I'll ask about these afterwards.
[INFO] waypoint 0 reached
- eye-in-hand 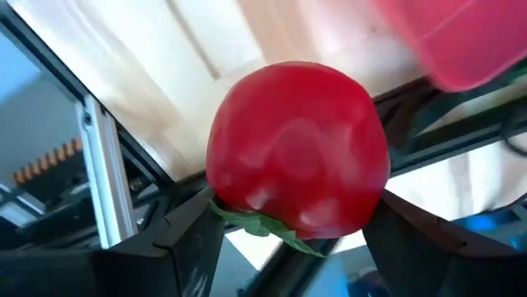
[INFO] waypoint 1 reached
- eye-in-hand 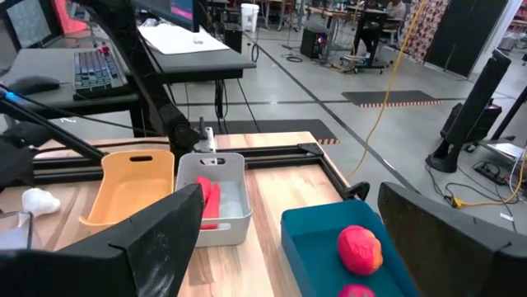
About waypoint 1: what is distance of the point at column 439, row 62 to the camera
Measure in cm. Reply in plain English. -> The camera depth at the point at column 439, row 62 is 563.8 centimetres.
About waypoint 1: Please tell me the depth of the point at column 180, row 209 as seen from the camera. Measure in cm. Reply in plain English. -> Looking through the camera, the point at column 180, row 209 is about 8.3 centimetres away.
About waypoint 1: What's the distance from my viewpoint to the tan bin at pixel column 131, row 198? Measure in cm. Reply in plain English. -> Along the camera's viewing axis, the tan bin at pixel column 131, row 198 is 57.2 centimetres out.
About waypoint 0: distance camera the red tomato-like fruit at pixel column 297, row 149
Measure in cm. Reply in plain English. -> From the look of it, the red tomato-like fruit at pixel column 297, row 149 is 8.2 centimetres from the camera.
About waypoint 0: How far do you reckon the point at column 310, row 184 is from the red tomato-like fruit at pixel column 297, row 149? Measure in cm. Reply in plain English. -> The distance separating the point at column 310, row 184 and the red tomato-like fruit at pixel column 297, row 149 is roughly 1.2 centimetres.
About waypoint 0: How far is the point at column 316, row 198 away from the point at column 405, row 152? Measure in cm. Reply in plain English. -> A straight line from the point at column 316, row 198 to the point at column 405, row 152 would be 18.4 centimetres long.
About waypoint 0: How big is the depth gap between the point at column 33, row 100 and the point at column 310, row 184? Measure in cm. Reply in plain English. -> Compared with the point at column 310, row 184, the point at column 33, row 100 is farther from the lens by 14.3 centimetres.
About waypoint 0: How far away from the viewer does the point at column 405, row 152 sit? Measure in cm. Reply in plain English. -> From the look of it, the point at column 405, row 152 is 23.3 centimetres from the camera.
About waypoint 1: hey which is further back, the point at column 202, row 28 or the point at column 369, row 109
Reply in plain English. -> Of the point at column 202, row 28 and the point at column 369, row 109, the camera is farther from the point at column 369, row 109.
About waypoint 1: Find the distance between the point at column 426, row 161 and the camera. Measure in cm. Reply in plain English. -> The range from the camera to the point at column 426, row 161 is 256.9 centimetres.
